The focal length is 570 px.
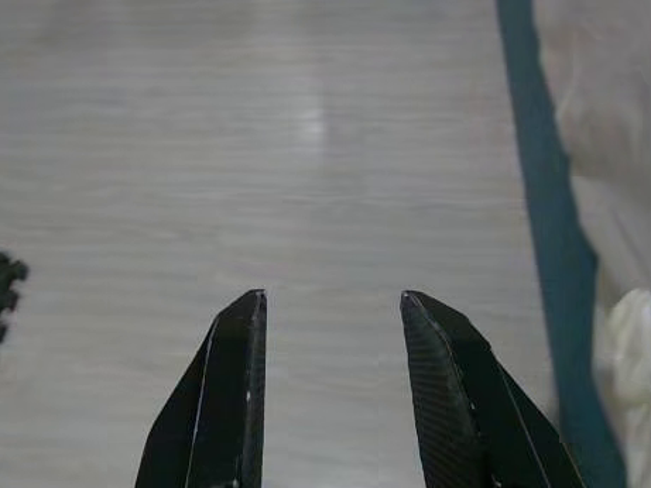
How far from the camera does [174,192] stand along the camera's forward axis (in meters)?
0.930

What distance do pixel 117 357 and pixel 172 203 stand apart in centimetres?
25.7

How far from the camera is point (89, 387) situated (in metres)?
0.783

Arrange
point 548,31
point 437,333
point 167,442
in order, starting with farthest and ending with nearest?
point 548,31, point 437,333, point 167,442

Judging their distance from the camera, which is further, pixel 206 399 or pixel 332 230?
pixel 332 230

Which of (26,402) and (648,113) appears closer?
(648,113)

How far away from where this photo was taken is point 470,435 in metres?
0.076

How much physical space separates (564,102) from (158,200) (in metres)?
0.600

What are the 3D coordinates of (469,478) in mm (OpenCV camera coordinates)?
(18, 30, 75)

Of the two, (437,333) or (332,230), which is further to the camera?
(332,230)

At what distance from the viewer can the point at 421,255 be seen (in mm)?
858

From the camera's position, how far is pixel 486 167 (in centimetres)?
93.5

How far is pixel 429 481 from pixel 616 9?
61.1cm

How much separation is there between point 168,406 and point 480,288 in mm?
794

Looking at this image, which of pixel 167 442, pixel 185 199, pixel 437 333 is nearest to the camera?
pixel 167 442

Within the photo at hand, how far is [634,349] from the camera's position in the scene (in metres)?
0.395

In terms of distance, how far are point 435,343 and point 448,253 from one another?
0.786 metres

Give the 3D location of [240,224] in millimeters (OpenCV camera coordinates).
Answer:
(-131, -28, 892)

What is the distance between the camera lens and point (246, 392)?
7.8 cm

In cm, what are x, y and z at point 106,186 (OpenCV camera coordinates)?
(-36.3, -9.4, 94.2)

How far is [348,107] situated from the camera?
1.012 meters

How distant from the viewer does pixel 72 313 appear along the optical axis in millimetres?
832
